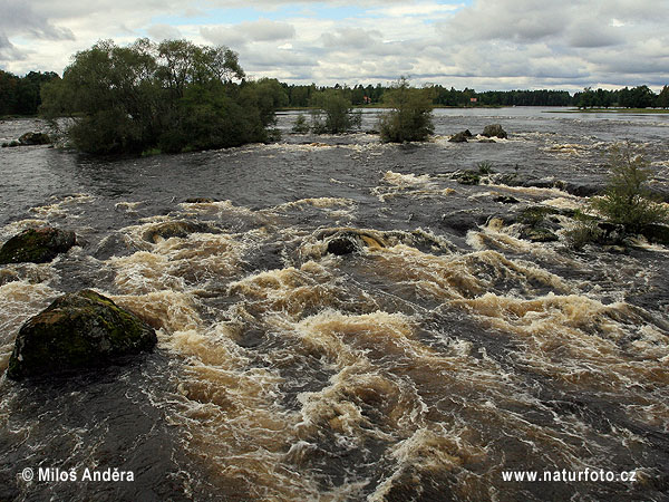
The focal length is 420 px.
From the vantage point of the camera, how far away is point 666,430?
849 cm

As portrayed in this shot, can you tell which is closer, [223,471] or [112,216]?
[223,471]

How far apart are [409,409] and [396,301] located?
5.33 metres

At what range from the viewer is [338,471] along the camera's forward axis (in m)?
7.60

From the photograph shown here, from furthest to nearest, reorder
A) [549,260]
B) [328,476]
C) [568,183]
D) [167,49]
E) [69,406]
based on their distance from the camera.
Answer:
[167,49]
[568,183]
[549,260]
[69,406]
[328,476]

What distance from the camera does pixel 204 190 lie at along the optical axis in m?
31.4

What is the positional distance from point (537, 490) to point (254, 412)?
5546mm

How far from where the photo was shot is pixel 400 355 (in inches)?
435

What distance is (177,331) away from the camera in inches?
479

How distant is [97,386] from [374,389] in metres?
6.46

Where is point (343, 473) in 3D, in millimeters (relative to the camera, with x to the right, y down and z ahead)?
(170, 4001, 7551)

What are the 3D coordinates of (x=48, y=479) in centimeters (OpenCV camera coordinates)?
(-507, 404, 744)

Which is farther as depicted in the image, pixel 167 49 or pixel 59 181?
pixel 167 49

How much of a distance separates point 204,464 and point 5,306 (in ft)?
33.2

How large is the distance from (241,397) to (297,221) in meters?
14.6

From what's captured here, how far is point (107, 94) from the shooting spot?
49.2 meters

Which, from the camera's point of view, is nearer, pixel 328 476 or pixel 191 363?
pixel 328 476

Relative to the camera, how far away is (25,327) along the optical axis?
10.2m

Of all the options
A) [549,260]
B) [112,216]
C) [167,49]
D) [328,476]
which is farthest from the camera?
[167,49]

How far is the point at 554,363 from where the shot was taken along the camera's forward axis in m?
10.6

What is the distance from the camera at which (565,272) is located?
16094 mm

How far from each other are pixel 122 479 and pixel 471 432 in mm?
6592

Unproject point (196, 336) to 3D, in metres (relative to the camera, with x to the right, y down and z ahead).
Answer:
(-3.90, 2.42, 11.90)
